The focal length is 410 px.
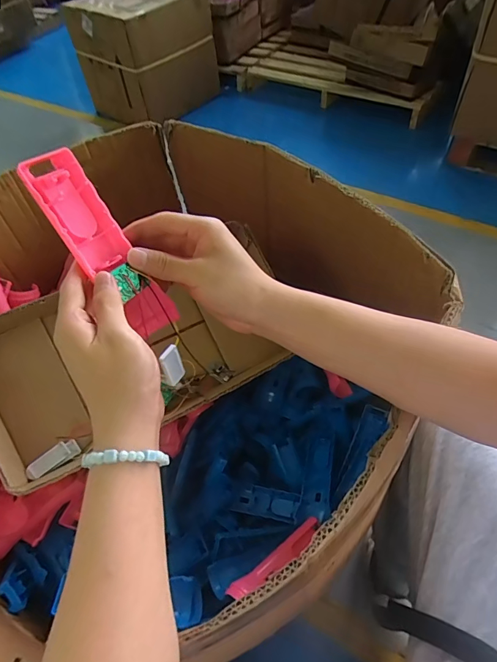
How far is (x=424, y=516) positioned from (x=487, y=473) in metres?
0.089

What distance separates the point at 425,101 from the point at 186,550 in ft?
7.830

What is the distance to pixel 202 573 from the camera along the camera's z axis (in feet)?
1.748

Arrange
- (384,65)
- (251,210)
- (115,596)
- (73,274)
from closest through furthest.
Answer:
(115,596), (73,274), (251,210), (384,65)

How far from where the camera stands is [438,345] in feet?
1.049

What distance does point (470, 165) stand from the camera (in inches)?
72.07

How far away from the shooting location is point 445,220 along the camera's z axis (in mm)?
1646

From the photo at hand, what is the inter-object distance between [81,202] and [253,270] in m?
0.145

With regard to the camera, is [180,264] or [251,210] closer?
[180,264]

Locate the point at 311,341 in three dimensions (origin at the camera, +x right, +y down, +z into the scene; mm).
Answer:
(51, 8, 333)

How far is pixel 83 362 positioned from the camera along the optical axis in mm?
273

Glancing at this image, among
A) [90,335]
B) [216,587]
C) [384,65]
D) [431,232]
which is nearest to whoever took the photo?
[90,335]

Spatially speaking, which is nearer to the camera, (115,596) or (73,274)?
(115,596)

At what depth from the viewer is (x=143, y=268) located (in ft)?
1.079

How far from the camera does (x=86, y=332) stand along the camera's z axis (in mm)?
279

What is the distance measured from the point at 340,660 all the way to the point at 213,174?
96.4cm

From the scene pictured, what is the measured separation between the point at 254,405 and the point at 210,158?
435mm

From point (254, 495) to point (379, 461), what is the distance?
36.0 centimetres

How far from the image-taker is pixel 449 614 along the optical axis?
0.408m

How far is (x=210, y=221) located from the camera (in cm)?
33.3

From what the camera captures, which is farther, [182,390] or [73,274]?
[182,390]

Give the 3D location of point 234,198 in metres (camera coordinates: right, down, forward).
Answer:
(-0.026, -0.240, 0.747)

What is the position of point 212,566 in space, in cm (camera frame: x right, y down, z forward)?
(-4.6, 30.0, 52.6)
